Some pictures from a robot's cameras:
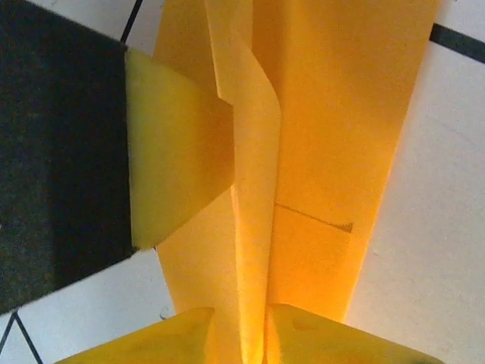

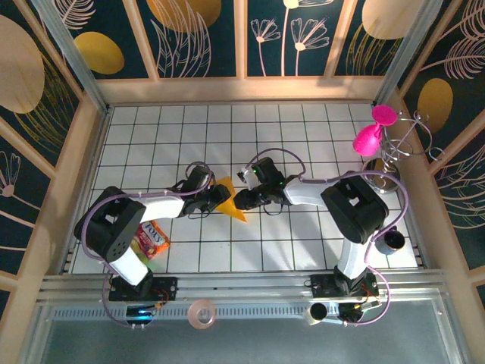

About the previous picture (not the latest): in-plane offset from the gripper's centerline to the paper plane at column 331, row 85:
right: 25 millimetres, up: 47 millimetres
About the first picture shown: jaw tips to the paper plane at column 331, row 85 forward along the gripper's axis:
39 millimetres
